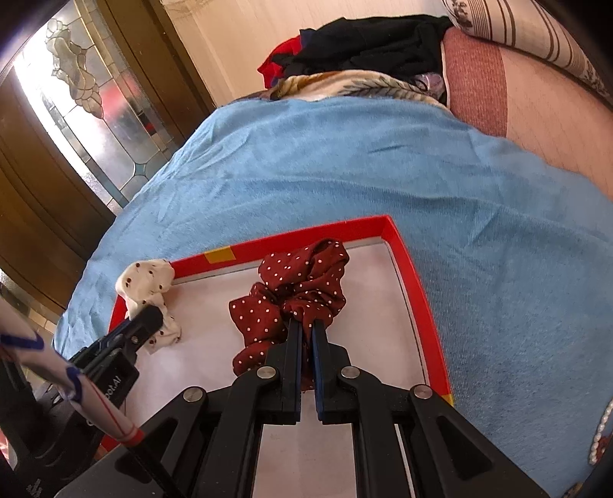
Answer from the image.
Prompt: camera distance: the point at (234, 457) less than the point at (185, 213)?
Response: Yes.

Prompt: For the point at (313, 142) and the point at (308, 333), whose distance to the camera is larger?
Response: The point at (313, 142) lies farther out.

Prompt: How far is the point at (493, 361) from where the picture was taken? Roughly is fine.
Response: 11 cm, roughly.

